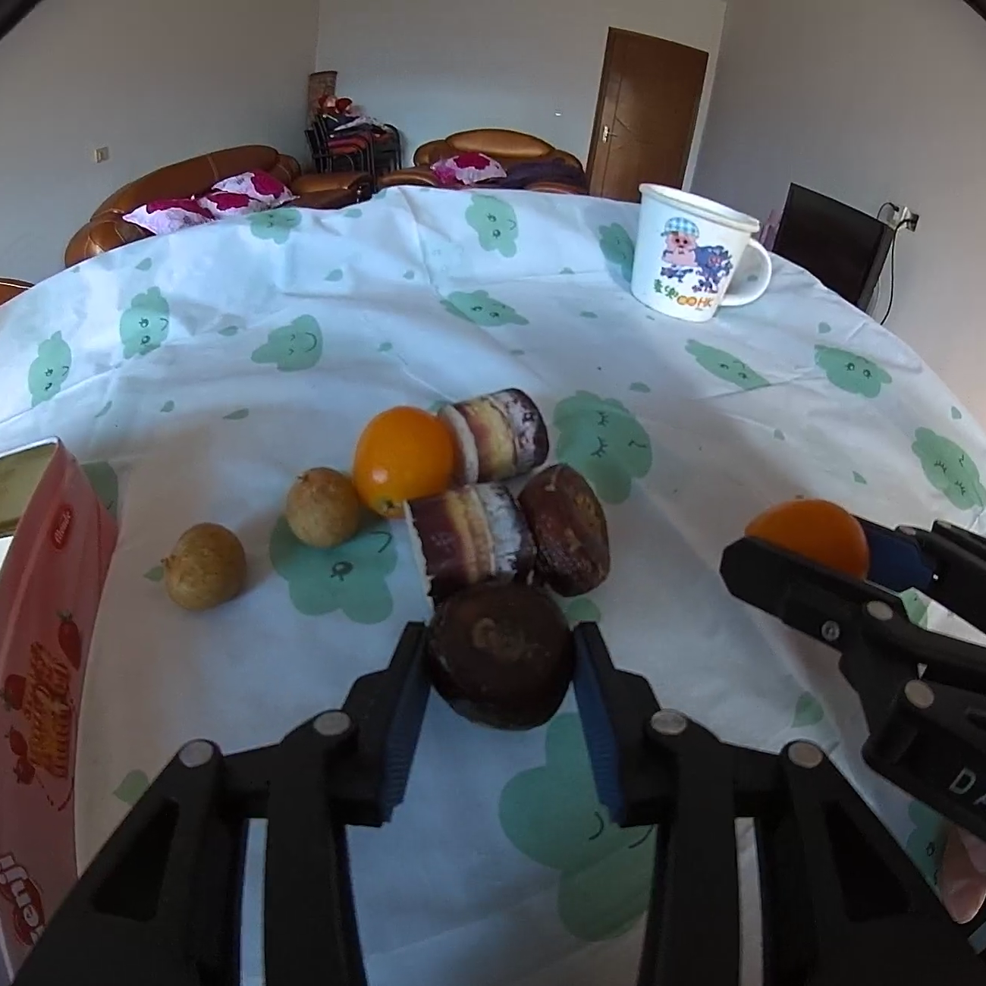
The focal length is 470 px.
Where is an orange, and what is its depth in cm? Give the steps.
Location: (406, 450)
Edge pixels: (355, 485), (450, 430)
Size in pixels = √((450 − 355)² + (485 − 430)²) = 110 px
Physical size ≈ 3.7 cm
Depth = focal length × physical size / size in pixels = 470 × 3.7 / 110 = 15.8 cm
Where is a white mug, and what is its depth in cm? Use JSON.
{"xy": [693, 241], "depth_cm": 27.0}
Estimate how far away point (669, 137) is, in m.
2.866
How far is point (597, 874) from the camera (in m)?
0.091
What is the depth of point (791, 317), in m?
0.310
